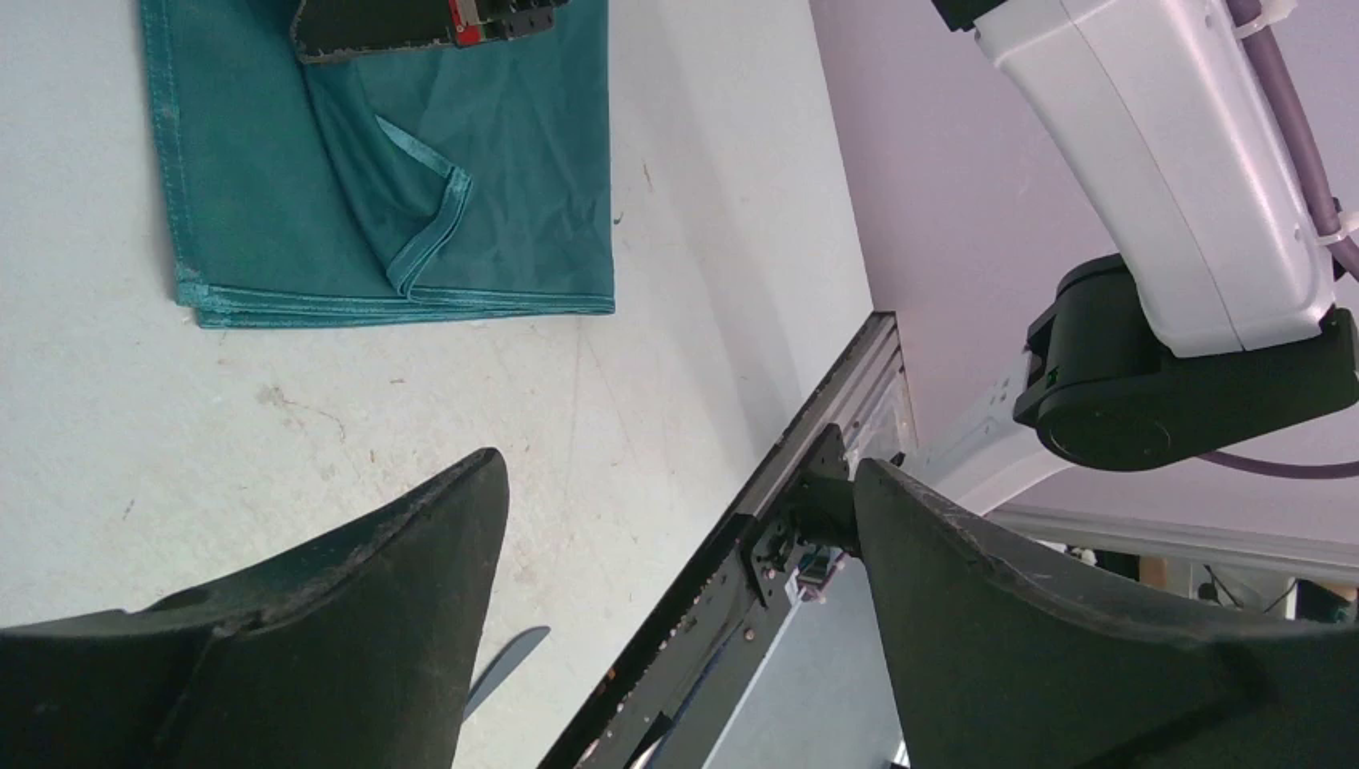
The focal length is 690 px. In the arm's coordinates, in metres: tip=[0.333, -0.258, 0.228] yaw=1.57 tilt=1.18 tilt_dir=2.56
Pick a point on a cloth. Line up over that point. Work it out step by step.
Cloth: at (383, 180)
Going straight down, the gripper lands at: (256, 434)
Offset right in the image ≈ 0.053 m
Offset up in the image ≈ 0.116 m
Image right, in the arm's axes = (cos(yaw), sin(yaw)) = (cos(1.57), sin(1.57)) = (0.001, 1.000)
Image up, in the arm's axes = (-sin(yaw), cos(yaw)) = (-1.000, 0.001)
Move = offset right · image right + offset up · image up = 0.053 · (0.001, 1.000) + 0.116 · (-1.000, 0.001) = (-0.116, 0.053) m
Target = tip + move = (0.333, -0.258) + (-0.116, 0.053) = (0.217, -0.205) m
Distance to move = √((-0.116)² + 0.053²) = 0.128 m
Lined up already (within 0.02 m)? 0.128 ≥ 0.02, so no
